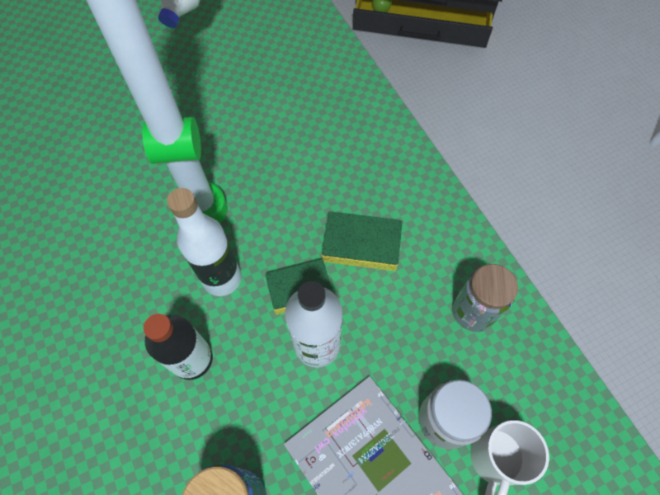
The sponge at (293, 280) and the bottle at (177, 346): which of them is farther from the lens? the sponge
The jar at (485, 297) and the spot at pixel (149, 302): which of them is farther from the lens? the spot at pixel (149, 302)
The spot at pixel (576, 241) and the spot at pixel (389, 454): which of them is farther from the lens? the spot at pixel (576, 241)
The spot at pixel (433, 304) and the spot at pixel (348, 487): which of them is farther from the lens? the spot at pixel (433, 304)
